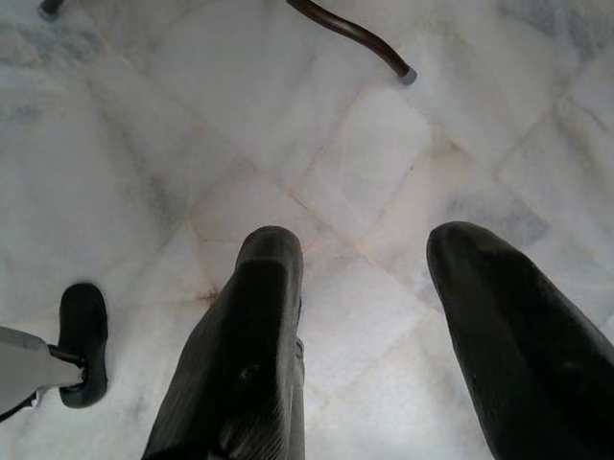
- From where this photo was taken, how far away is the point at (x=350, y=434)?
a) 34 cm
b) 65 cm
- b) 65 cm
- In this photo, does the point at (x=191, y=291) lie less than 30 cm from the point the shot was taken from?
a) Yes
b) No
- b) No
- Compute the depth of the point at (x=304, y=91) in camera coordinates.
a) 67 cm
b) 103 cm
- a) 67 cm
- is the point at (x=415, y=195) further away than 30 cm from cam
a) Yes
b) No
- a) Yes
